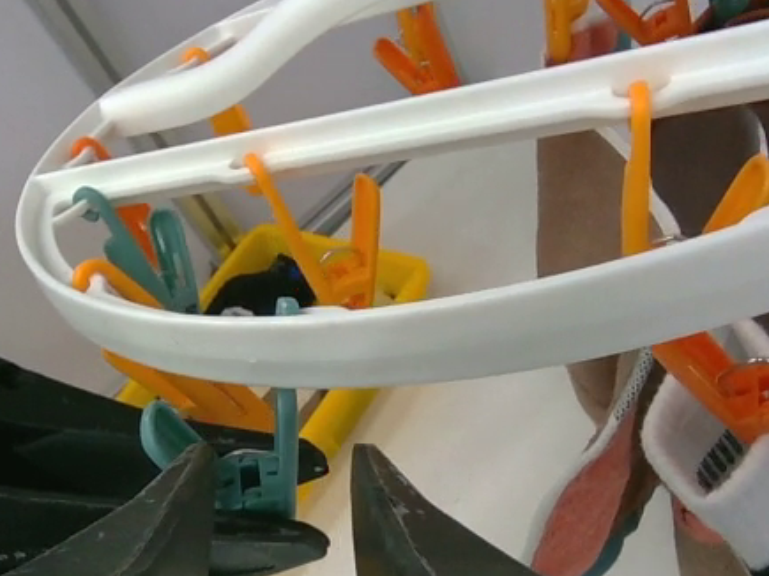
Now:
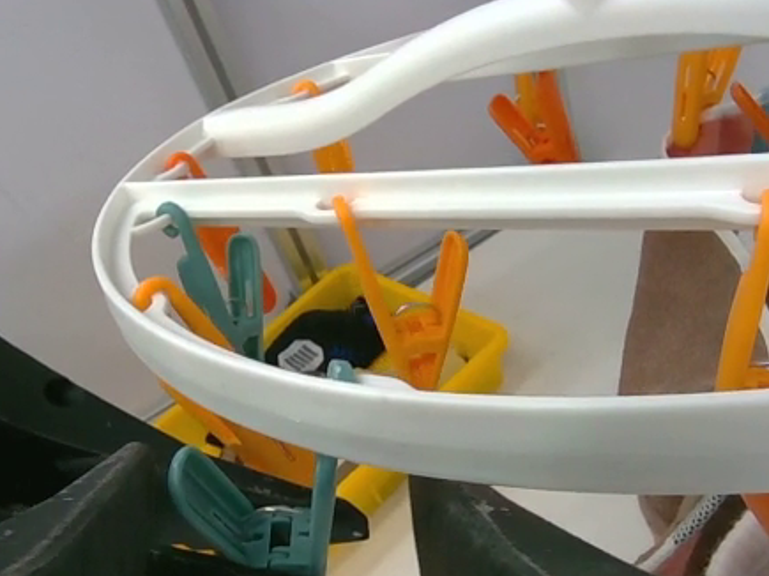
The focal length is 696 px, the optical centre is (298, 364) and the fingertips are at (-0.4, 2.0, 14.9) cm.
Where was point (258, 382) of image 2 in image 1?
[211, 332]
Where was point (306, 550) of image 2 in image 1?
[276, 487]
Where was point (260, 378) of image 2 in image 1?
[212, 329]
